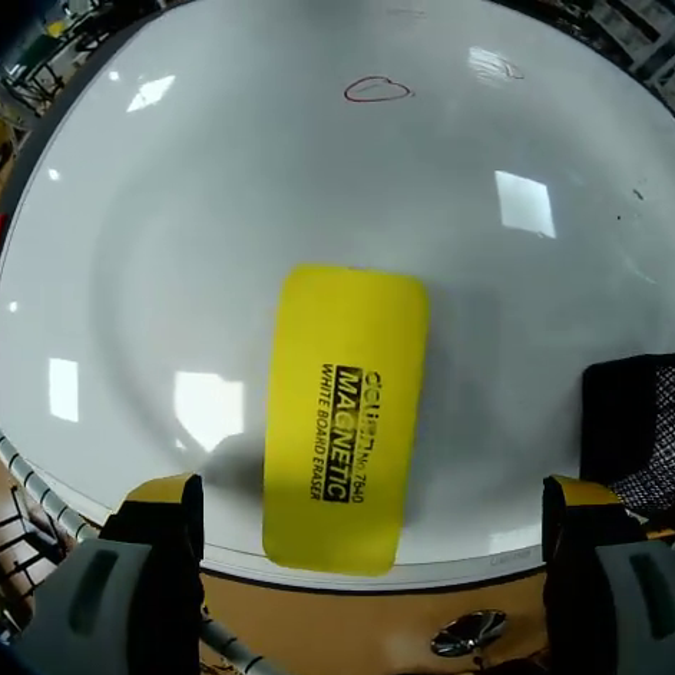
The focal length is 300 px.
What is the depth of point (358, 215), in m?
0.12
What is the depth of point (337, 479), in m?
0.09
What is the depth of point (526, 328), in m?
0.13
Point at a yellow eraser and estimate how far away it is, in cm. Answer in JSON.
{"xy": [351, 326], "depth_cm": 9.5}
